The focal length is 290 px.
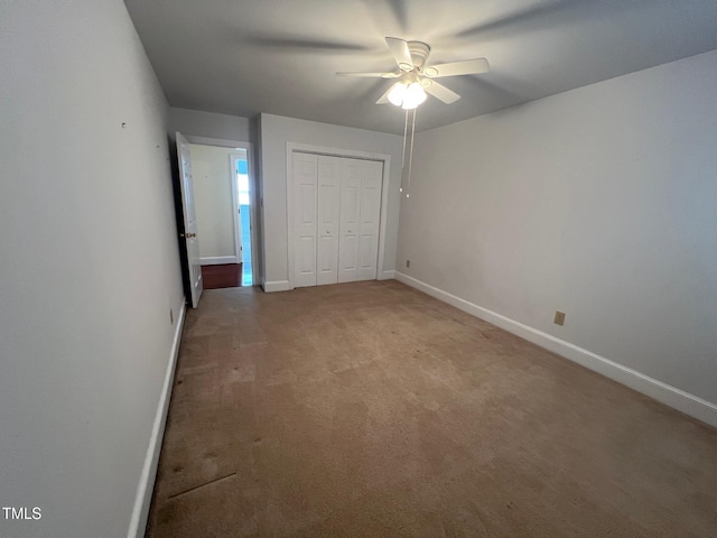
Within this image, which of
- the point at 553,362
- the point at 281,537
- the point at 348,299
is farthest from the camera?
the point at 348,299

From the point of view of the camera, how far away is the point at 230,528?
3.97 ft

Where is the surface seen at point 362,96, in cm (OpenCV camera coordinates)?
(4, -169, 283)

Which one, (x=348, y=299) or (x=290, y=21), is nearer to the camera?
(x=290, y=21)

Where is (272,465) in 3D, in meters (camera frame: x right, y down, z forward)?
(-0.45, 1.03, 1.50)

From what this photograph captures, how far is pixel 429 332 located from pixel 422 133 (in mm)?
2899

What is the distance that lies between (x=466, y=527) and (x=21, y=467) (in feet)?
4.99

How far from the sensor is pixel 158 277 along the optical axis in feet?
6.75

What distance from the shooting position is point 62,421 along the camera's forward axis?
2.29ft

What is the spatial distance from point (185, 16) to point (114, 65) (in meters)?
0.61

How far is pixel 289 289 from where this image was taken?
14.0 ft

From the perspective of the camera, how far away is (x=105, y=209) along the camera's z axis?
44.4 inches

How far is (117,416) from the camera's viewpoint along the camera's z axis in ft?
3.46

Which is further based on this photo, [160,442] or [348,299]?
[348,299]

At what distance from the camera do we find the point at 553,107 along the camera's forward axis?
2.64 m

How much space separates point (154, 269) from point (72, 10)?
54.5 inches

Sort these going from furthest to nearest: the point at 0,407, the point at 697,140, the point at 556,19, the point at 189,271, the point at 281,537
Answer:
the point at 189,271
the point at 697,140
the point at 556,19
the point at 281,537
the point at 0,407

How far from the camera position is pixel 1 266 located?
53 centimetres

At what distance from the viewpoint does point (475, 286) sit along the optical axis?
357 cm

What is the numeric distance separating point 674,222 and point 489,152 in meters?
1.76

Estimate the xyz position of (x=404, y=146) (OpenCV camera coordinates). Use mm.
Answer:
(729, -1924, 4504)

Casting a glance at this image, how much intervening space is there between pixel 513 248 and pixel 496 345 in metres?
1.06

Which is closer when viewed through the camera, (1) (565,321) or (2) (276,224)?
(1) (565,321)
